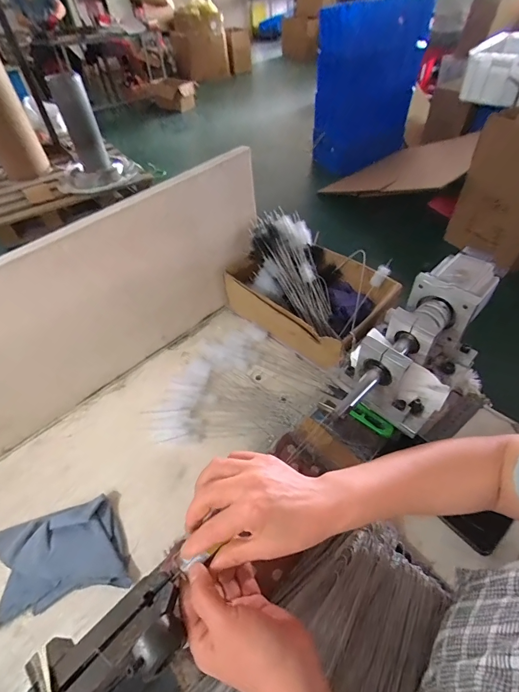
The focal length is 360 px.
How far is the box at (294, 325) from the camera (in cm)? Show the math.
Endpoints: (243, 258), (365, 333)
True span ≈ 26.7 cm
Span in pixels = √((365 − 243)² + (333 − 258)²) = 143 px
Depth = focal length × true span / span in pixels = 360 × 26.7 / 143 = 67.2 cm
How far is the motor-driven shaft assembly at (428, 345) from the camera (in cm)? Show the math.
Endpoints: (464, 250), (412, 437)
True span ≈ 26.8 cm
Span in pixels = √((464 − 412)² + (437 − 250)²) = 194 px
Depth = focal length × true span / span in pixels = 360 × 26.8 / 194 = 49.7 cm
